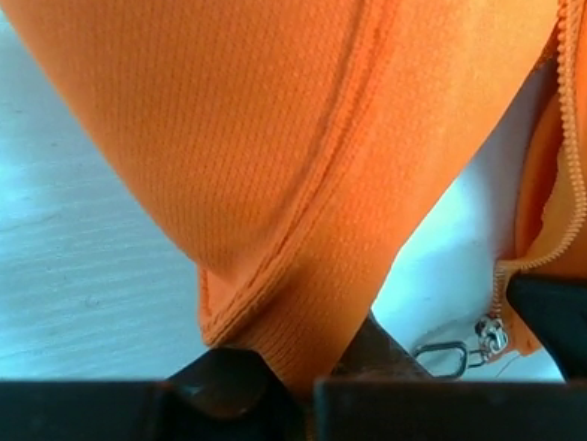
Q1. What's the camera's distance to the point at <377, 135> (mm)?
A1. ~85 mm

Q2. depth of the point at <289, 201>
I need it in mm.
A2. ~89 mm

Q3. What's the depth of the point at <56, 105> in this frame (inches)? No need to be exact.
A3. ~5 in

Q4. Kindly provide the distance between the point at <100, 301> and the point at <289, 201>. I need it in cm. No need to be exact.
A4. ~8 cm

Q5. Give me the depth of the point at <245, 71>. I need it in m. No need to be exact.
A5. ~0.08 m

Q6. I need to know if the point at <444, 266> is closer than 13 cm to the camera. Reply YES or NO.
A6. NO

